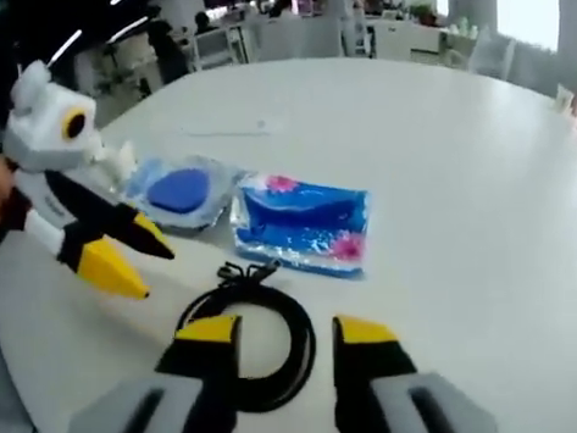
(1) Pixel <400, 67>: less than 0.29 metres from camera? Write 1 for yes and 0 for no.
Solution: 0
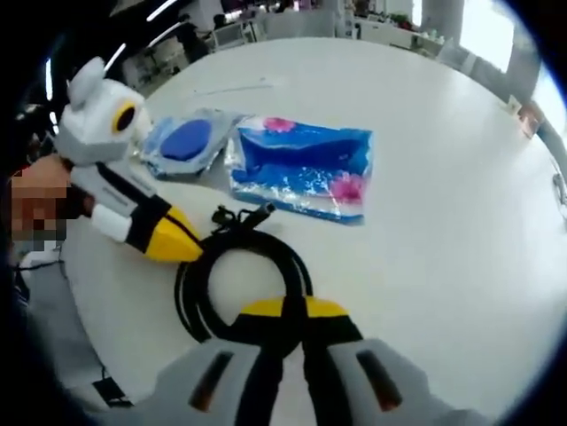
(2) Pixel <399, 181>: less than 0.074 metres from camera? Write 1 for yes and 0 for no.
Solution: 0
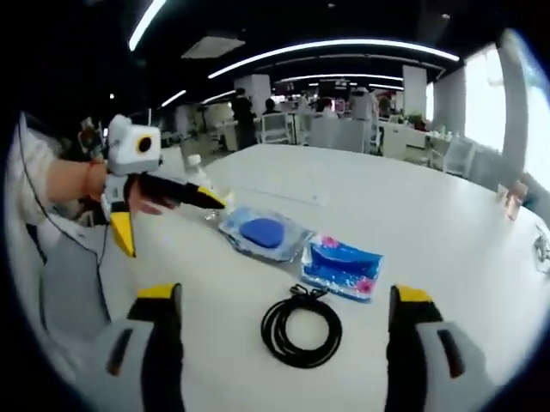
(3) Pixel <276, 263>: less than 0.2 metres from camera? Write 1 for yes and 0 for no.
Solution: 0
